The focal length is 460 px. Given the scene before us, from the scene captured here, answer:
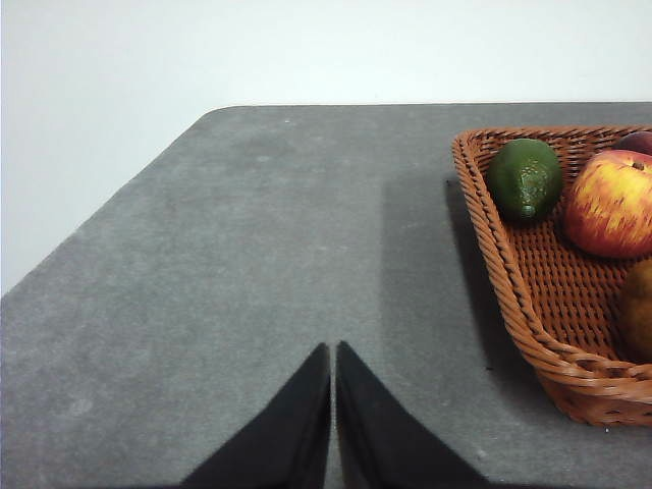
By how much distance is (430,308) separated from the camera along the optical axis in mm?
310

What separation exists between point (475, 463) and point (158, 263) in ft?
0.877

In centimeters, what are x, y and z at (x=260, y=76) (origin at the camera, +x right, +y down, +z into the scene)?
(-10.9, -25.1, 69.2)

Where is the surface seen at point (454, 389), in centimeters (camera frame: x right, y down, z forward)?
(6.6, 7.9, 25.4)

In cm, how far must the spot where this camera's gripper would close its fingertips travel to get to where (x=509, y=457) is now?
14.5

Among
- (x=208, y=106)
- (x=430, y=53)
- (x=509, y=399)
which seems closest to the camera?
(x=509, y=399)

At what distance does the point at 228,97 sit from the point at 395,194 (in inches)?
15.10

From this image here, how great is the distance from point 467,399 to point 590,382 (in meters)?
0.075

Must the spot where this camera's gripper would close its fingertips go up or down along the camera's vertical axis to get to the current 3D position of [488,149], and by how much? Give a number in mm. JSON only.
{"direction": "up", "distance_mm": 114}

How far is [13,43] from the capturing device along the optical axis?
2.261 feet

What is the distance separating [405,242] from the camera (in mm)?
378

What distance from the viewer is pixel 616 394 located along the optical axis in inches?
7.22

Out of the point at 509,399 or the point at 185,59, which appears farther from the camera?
the point at 185,59

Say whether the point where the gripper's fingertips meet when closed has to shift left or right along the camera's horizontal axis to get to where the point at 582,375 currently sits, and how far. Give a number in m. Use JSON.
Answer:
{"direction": "right", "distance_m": 0.099}

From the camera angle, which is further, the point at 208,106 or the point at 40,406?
the point at 208,106

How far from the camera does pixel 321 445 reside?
102mm

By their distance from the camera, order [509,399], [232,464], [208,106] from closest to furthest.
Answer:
[232,464] → [509,399] → [208,106]

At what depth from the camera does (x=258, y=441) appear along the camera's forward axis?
0.077 m

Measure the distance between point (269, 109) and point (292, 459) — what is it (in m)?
0.697

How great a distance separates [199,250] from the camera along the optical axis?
380mm

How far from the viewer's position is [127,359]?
11.07 inches

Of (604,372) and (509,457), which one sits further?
(509,457)

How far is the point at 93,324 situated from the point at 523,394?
0.269 m

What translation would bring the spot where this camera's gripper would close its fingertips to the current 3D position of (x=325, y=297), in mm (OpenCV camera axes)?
(-7, 7, 201)

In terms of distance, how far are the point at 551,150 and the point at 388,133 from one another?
0.857ft

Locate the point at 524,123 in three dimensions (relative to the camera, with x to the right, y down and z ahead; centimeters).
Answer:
(24.8, -15.8, 60.6)

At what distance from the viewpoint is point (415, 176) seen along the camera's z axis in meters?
0.484
